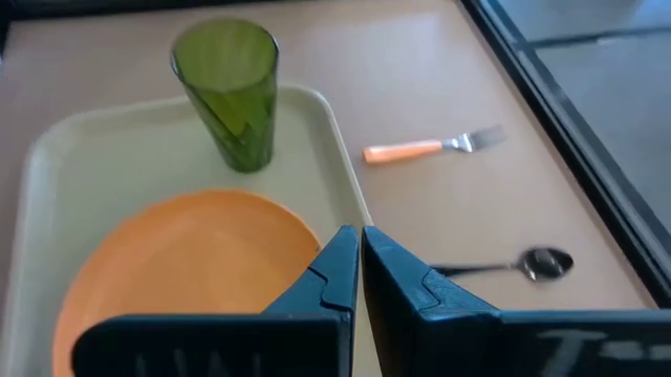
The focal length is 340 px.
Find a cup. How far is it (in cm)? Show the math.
Pixel: (226, 93)
Edges: (198, 113), (276, 69)
Size in pixels = sqrt((276 - 198)**2 + (113 - 69)**2) = 90 px
Real size ~ 8.8 cm
Depth = focal length * real size / size in pixels = 340 * 8.8 / 90 = 33.2 cm
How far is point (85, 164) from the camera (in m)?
0.414
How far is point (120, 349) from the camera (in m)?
0.034
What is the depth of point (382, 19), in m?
0.619
